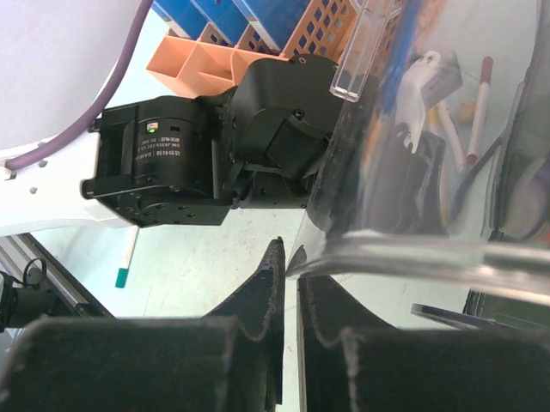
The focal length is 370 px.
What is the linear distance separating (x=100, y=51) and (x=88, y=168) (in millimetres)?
760

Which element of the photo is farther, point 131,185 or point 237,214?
point 237,214

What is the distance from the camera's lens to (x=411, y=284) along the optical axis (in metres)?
0.372

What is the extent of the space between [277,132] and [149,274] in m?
0.425

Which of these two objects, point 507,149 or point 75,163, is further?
point 507,149

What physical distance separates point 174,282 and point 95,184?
1.080 feet

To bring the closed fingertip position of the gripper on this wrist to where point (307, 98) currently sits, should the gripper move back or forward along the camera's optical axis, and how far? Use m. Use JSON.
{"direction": "forward", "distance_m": 0.048}

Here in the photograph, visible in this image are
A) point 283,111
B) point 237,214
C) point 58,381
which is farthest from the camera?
point 237,214

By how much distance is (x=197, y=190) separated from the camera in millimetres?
228

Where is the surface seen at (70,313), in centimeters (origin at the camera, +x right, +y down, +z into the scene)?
(-33.1, 17.5, 61.6)

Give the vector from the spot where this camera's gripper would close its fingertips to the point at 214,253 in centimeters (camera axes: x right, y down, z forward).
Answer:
(-8.9, 4.8, 36.3)

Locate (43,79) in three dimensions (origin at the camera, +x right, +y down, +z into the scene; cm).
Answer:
(-48.3, -26.5, 79.7)

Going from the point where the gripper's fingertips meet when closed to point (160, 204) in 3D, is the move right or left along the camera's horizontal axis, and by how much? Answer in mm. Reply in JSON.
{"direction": "left", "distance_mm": 76}

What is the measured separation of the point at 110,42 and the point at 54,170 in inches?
29.99

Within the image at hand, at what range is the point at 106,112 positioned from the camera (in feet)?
0.805

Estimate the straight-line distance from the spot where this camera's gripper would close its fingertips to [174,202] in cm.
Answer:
10.6

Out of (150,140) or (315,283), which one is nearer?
(315,283)

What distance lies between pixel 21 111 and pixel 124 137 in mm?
713

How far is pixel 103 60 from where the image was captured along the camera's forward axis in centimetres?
87.1

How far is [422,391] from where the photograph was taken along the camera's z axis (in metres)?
0.029

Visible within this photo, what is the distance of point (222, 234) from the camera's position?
516mm

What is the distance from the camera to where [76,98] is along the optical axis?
0.858 meters

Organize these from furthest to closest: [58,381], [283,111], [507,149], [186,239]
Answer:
[186,239], [507,149], [283,111], [58,381]

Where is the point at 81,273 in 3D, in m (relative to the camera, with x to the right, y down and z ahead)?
(-0.327, 0.114, 0.643)

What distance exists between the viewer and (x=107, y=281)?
0.605m

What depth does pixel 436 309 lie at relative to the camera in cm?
35.1

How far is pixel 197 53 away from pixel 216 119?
33.3 cm
